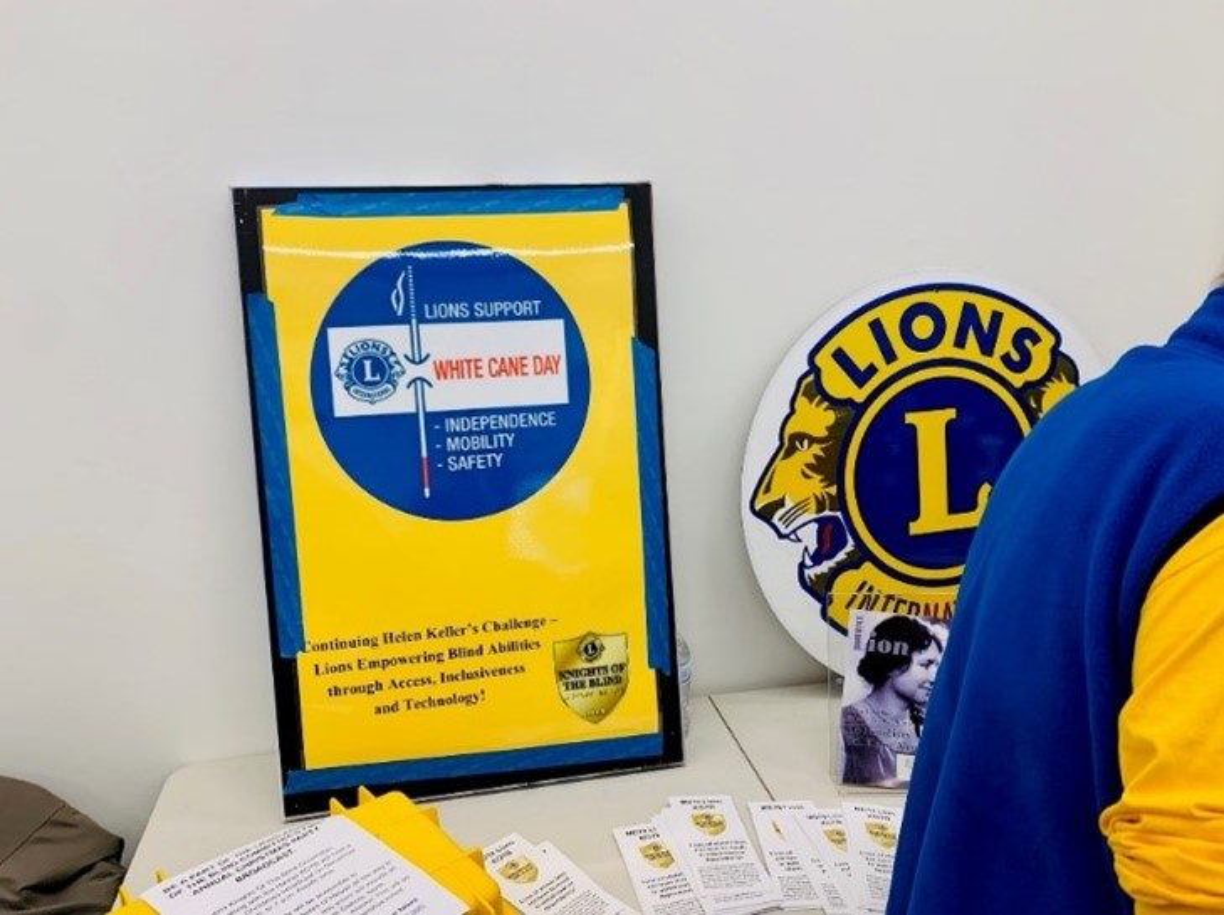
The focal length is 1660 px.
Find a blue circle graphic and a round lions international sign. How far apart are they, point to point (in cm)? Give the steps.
Blue circle graphic: pixel (439, 360), depth ≈ 239.3 cm
Round lions international sign: pixel (895, 445), depth ≈ 256.1 cm
Difference in the image plane ≈ 69.6 cm
Depth difference = 256.1 - 239.3 = 16.8 cm
Distance = √(difference in the image plane² + depth difference²) = √(69.6² + 16.8²) = 71.6 cm
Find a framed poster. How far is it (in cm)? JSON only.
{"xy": [460, 487], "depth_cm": 240.5}
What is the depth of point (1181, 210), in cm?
266.0
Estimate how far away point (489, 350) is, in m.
2.407
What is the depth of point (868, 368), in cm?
254.5
